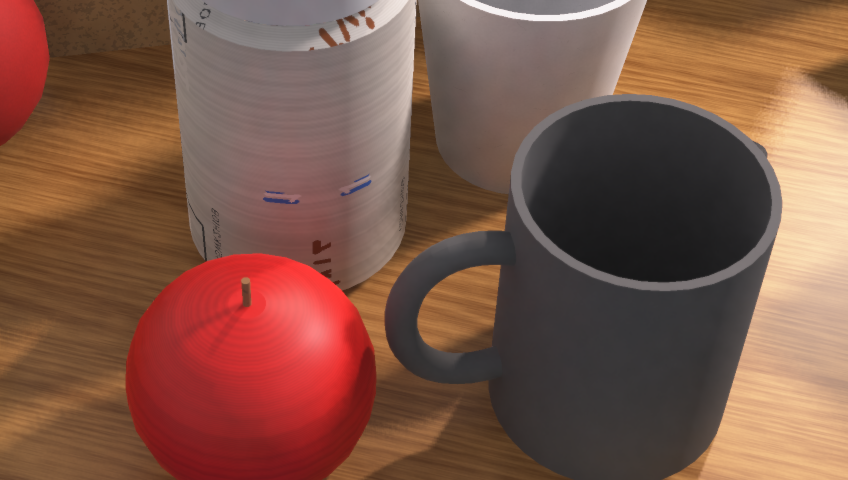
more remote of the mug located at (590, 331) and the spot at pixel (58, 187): the spot at pixel (58, 187)
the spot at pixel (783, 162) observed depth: 61.2 cm
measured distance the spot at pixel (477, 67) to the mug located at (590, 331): 12.1 cm
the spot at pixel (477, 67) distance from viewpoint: 54.4 cm
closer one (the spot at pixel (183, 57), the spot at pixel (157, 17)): the spot at pixel (183, 57)
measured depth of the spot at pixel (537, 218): 51.3 cm
